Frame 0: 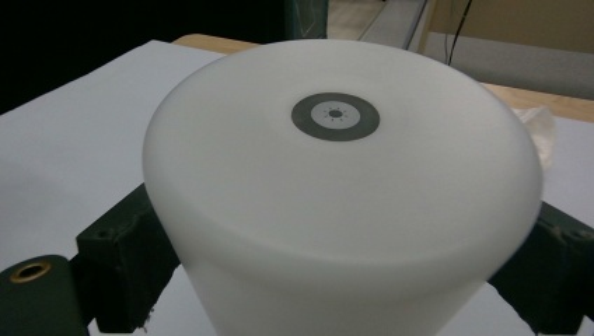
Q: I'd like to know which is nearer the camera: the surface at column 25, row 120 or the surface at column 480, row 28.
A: the surface at column 25, row 120
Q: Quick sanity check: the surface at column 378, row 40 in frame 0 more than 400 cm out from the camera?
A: no
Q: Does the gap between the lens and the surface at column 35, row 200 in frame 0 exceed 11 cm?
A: yes
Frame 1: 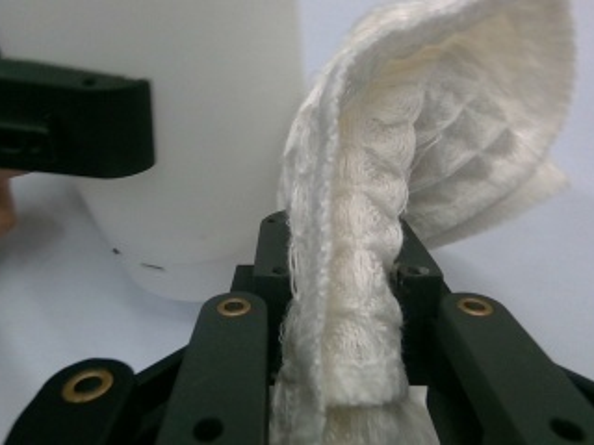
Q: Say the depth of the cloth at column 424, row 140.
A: 10.8 cm
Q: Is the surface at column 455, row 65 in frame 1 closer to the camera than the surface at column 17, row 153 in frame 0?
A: yes
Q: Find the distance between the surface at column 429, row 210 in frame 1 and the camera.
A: 13.1 cm
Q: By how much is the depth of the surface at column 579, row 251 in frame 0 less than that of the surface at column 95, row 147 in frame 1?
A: 4.8 cm
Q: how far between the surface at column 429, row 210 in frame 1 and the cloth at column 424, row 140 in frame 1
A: 3.1 cm
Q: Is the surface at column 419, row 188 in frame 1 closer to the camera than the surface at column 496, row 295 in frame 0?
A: yes
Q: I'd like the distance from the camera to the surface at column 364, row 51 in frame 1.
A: 7.9 cm
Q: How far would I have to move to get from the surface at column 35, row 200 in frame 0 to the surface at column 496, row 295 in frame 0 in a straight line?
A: 34.9 cm
